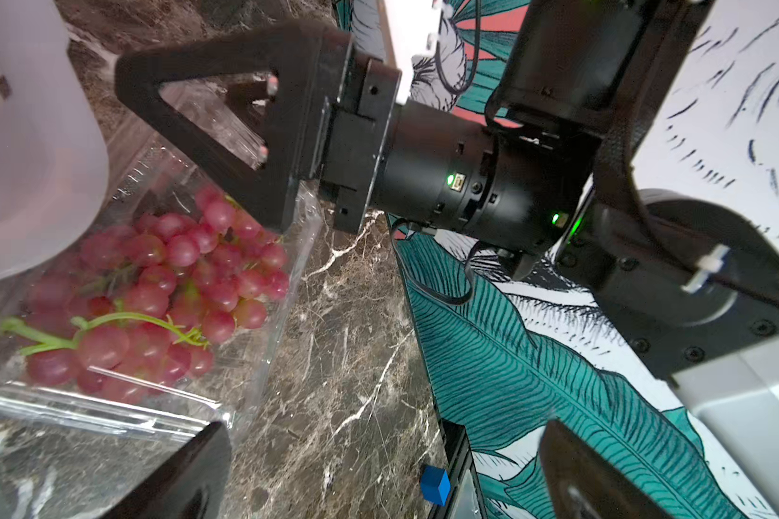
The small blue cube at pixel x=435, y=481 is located 438 mm from the end effector's fingertips.
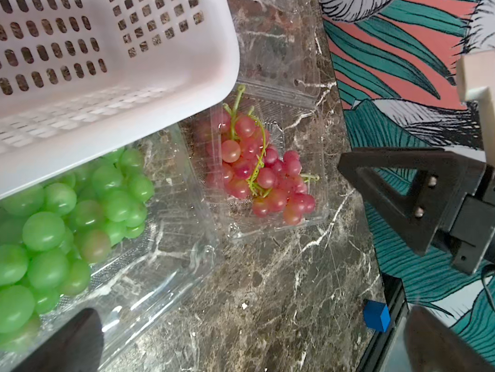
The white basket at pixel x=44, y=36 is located 230 mm from the end effector's fingertips.
